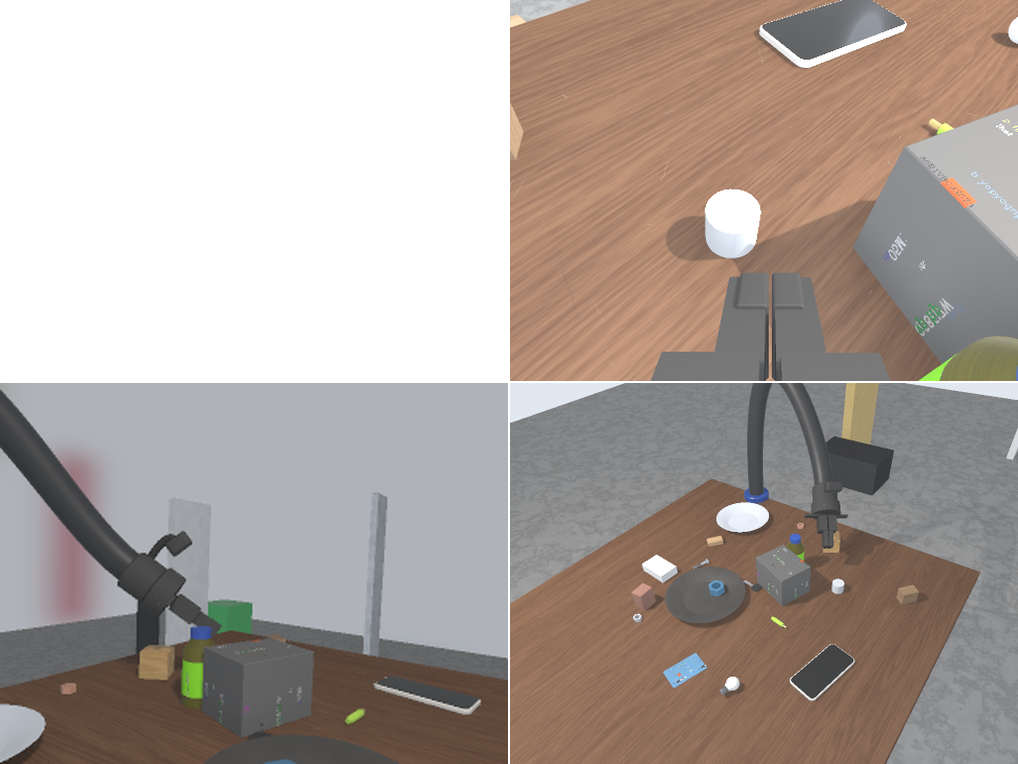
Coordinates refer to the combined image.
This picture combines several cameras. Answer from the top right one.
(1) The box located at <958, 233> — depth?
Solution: 18.0 cm, roughly.
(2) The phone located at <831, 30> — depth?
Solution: 40.7 cm, roughly.
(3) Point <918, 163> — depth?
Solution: 18.7 cm, roughly.
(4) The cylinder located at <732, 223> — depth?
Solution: 23.0 cm, roughly.
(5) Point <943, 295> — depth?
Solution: 20.1 cm, roughly.
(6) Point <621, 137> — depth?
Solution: 29.9 cm, roughly.
